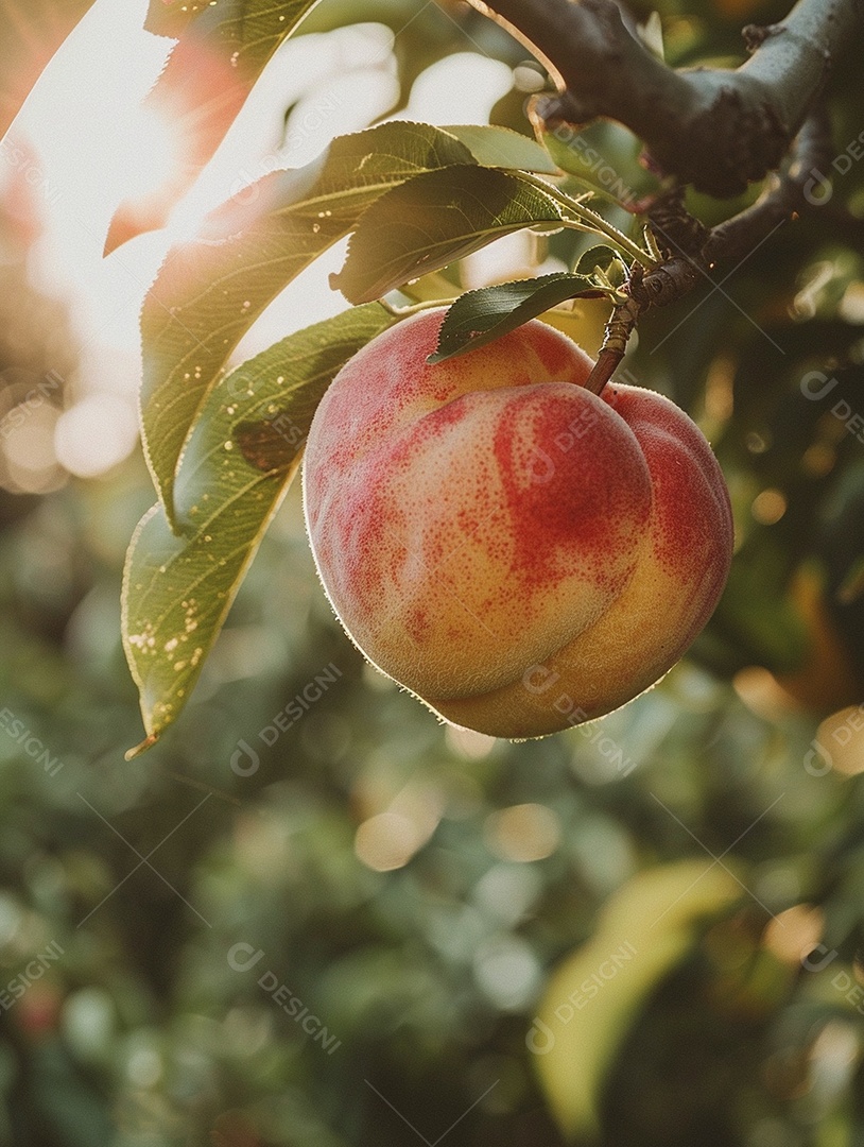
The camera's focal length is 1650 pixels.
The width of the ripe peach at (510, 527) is 0.074 m.
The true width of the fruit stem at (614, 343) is 0.004 m.
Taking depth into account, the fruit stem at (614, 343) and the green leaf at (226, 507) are 0.089 m apart.
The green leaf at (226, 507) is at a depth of 0.326 m.
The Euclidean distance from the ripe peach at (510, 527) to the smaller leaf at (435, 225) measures 0.055 m.
